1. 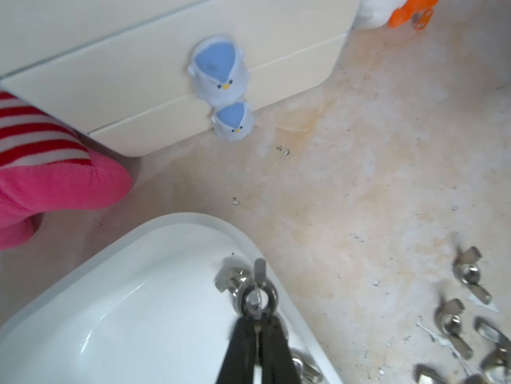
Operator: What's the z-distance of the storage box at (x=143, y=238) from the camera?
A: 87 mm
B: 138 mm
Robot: B: 138 mm
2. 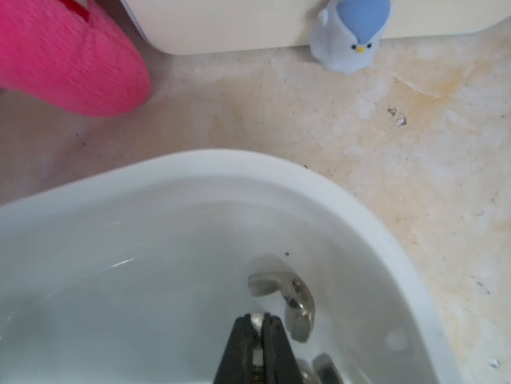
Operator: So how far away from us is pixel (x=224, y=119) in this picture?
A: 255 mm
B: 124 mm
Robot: B: 124 mm
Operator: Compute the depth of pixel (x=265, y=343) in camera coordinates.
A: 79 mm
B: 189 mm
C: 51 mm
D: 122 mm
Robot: A: 79 mm
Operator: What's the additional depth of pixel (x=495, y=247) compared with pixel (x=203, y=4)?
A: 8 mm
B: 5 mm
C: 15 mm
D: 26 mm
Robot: D: 26 mm
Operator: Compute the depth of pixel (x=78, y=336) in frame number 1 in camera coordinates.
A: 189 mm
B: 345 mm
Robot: A: 189 mm
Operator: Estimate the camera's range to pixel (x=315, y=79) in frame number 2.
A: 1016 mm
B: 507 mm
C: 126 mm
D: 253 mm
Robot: C: 126 mm
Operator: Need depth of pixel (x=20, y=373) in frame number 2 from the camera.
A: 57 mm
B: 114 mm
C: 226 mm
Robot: B: 114 mm
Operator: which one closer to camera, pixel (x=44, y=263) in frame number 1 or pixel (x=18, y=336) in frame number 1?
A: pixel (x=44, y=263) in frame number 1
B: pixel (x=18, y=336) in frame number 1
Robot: B: pixel (x=18, y=336) in frame number 1
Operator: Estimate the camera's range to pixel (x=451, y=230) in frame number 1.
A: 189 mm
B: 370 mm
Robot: A: 189 mm
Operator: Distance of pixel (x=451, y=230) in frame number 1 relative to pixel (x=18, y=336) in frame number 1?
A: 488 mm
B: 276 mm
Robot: B: 276 mm
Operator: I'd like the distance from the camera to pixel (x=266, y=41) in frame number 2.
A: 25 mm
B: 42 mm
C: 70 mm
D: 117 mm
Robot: D: 117 mm
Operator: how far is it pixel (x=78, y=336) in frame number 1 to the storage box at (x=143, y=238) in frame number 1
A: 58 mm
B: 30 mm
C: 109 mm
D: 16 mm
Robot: C: 109 mm
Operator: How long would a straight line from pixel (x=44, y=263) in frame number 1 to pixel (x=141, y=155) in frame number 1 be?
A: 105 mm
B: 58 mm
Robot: A: 105 mm
